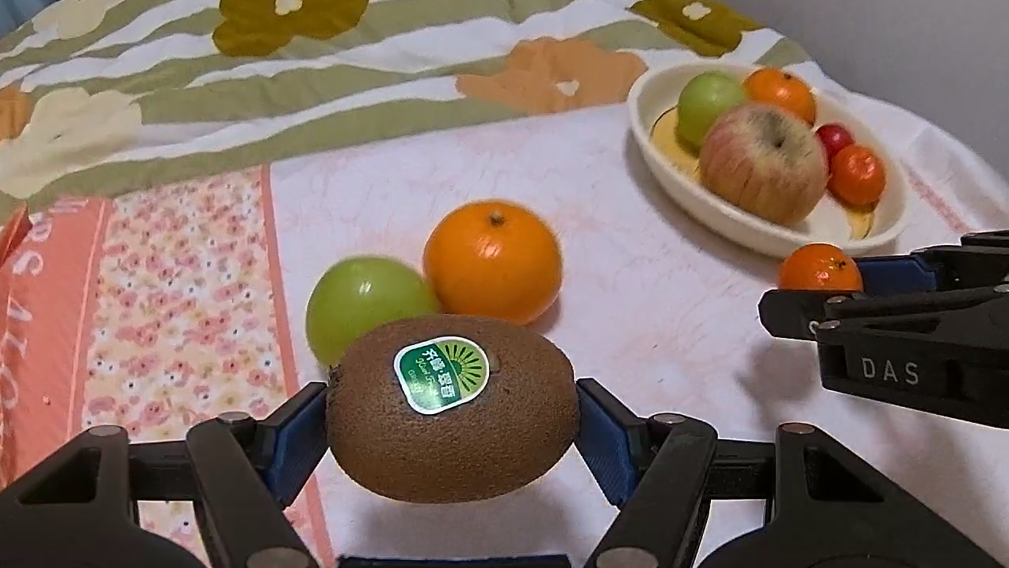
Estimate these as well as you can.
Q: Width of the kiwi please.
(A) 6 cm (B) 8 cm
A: A
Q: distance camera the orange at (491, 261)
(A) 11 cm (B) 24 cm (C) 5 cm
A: B
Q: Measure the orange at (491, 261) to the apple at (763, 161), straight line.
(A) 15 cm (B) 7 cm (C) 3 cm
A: A
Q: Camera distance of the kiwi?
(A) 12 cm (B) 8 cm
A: A
